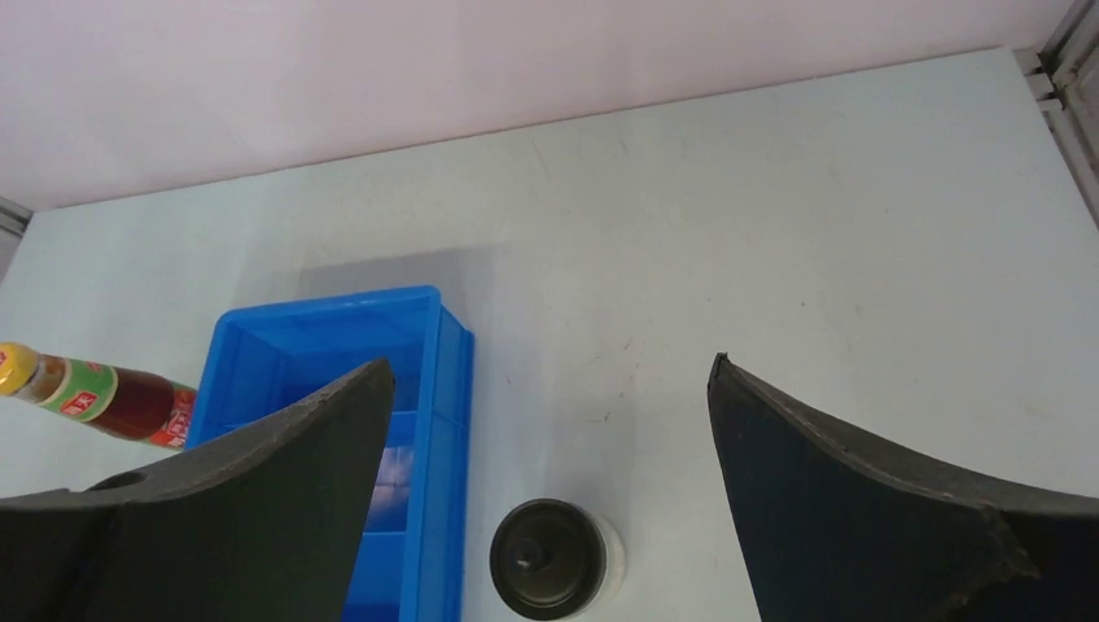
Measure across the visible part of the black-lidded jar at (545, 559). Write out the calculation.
True span ≈ 6.5 cm
Edges: (490, 570), (606, 548)
Span in the image = √((606 − 490)² + (570 − 548)²) = 118 px
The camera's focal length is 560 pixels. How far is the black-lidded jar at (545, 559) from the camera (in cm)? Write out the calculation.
Distance from the camera = focal length × true span ÷ span in the image = 560 × 6.5 ÷ 118 = 30.8 cm
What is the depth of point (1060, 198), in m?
0.422
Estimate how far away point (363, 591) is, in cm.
41.8
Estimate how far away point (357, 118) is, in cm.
57.7
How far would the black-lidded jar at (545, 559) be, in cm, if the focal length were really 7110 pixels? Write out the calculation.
Distance from the camera = focal length × true span ÷ span in the image = 7110 × 6.5 ÷ 118 = 391.7 cm
